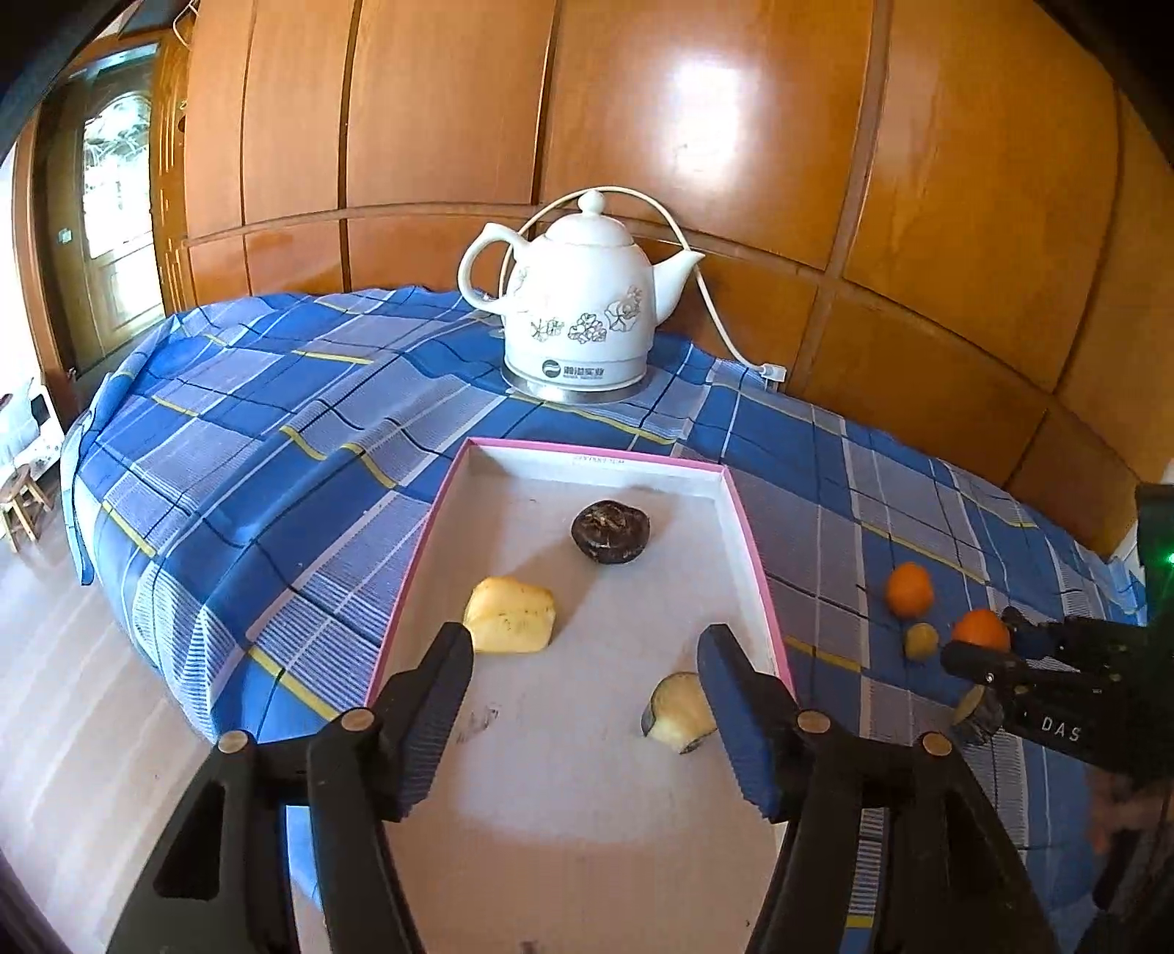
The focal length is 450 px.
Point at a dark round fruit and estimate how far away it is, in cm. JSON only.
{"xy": [609, 531], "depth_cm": 25.8}
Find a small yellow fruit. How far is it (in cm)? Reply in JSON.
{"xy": [919, 637], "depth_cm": 23.3}
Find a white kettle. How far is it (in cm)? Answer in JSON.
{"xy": [585, 303], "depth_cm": 35.4}
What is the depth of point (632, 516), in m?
0.27
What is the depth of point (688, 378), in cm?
49.4
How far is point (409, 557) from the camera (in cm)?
25.9
